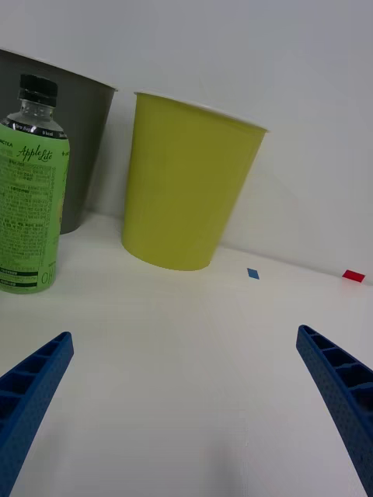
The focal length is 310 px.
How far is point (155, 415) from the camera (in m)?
0.228
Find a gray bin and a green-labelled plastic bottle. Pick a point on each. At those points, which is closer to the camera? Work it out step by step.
Gray bin: at (81, 109), depth ≈ 39.7 cm
Green-labelled plastic bottle: at (34, 158), depth ≈ 26.3 cm
Comparison: 26.3 < 39.7
Closer: green-labelled plastic bottle
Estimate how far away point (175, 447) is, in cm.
20.9
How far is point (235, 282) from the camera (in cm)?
48.7
